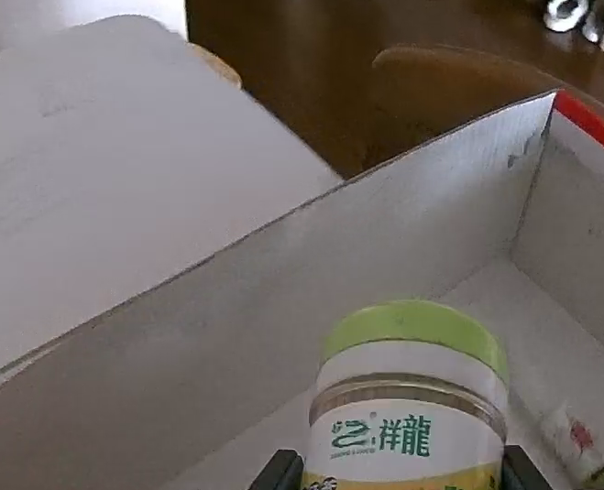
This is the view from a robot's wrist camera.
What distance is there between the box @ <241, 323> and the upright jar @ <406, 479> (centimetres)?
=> Approx. 12.7 centimetres
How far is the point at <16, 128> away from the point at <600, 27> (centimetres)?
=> Approx. 187.1 centimetres
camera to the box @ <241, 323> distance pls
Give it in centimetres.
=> Approx. 24.1 centimetres
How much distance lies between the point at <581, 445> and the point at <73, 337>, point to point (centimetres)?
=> Approx. 20.2 centimetres
